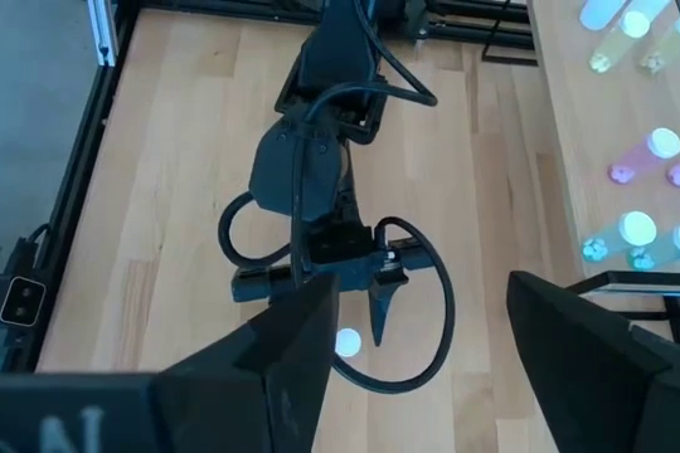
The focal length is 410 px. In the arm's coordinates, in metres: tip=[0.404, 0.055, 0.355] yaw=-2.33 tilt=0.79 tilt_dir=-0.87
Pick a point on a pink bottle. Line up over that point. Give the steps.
Pink bottle: at (660, 146)
Where the gripper would land: (350, 378)
Offset right in the image ≈ 0.247 m
Offset up in the image ≈ 0.177 m
Image right, in the arm's axes = (cos(yaw), sin(yaw)) = (cos(-2.33), sin(-2.33)) = (-0.688, -0.725)
Image up, in the arm's axes = (-sin(yaw), cos(yaw)) = (0.725, -0.688)
Move = offset right × image right + offset up × image up = 0.247 × (-0.688, -0.725) + 0.177 × (0.725, -0.688) = (-0.042, -0.301) m
New position = tip + move = (0.404, 0.055) + (-0.042, -0.301) = (0.362, -0.246) m
Length of the move = √((-0.042)² + (-0.301)²) = 0.304 m
Lined up before moving (within 0.02 m)? 0.304 ≥ 0.02, so no
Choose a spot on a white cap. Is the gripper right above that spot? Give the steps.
White cap: at (637, 225)
Where the gripper would land: (350, 378)
Offset right in the image ≈ 0.208 m
Offset up in the image ≈ 0.101 m
Image right, in the arm's axes = (cos(yaw), sin(yaw)) = (cos(-2.33), sin(-2.33)) = (-0.688, -0.725)
Image up, in the arm's axes = (-sin(yaw), cos(yaw)) = (0.725, -0.688)
Move = offset right × image right + offset up × image up = 0.208 × (-0.688, -0.725) + 0.101 × (0.725, -0.688) = (-0.070, -0.220) m
New position = tip + move = (0.404, 0.055) + (-0.070, -0.220) = (0.334, -0.165) m
Length of the move = √((-0.070)² + (-0.220)²) = 0.231 m
Lined up (within 0.02 m)? 0.231 ≥ 0.02, so no
